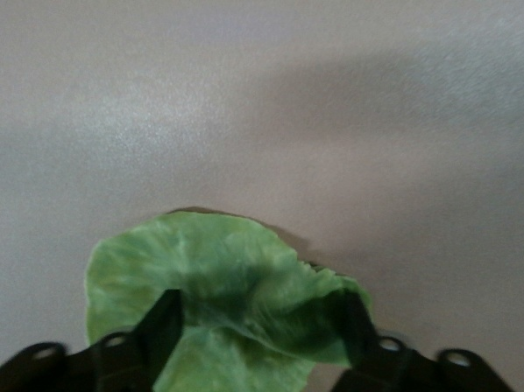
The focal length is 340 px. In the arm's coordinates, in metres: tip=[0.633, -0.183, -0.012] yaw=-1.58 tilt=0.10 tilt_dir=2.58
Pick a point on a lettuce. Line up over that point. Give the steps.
Lettuce: pixel (218, 278)
Spot straight below the gripper: (261, 313)
Gap right in the picture ≈ -0.014 m
Gap up in the picture ≈ 0.030 m
Picture right, in the arm's axes = (cos(yaw), sin(yaw)) = (cos(-1.58), sin(-1.58)) = (-0.009, -1.000)
Picture up, in the arm's axes = (-sin(yaw), cos(yaw)) = (1.000, -0.009)
Move = gap right × picture right + gap up × picture up = -0.014 × (-0.009, -1.000) + 0.030 × (1.000, -0.009) = (0.030, 0.014) m
New position = tip + move = (0.633, -0.183) + (0.030, 0.014) = (0.663, -0.169) m
Distance to move = √(0.030² + 0.014²) = 0.033 m
Lined up before moving (within 0.02 m)? 0.033 ≥ 0.02, so no
